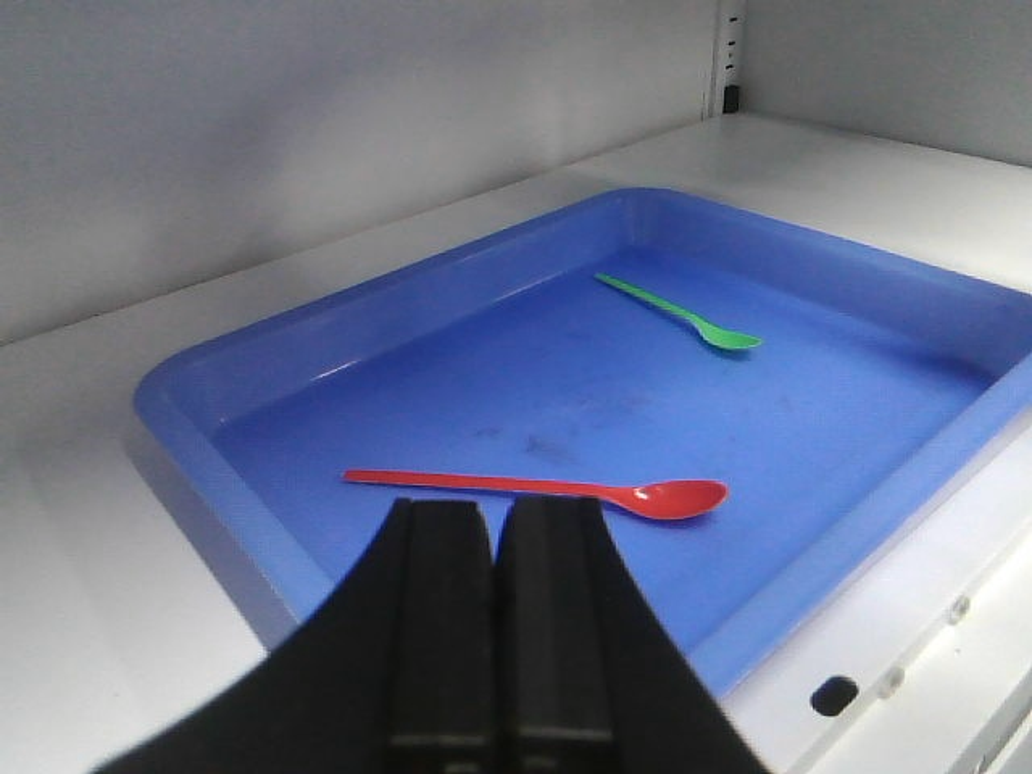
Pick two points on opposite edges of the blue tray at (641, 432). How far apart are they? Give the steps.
True size ≈ 29.4 cm
Edges: (185, 352), (939, 485)
Size in pixels = √((939 - 185)² + (485 - 352)²) = 766 px
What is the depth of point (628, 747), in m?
0.067
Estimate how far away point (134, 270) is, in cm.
47.0
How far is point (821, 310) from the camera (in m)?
0.402
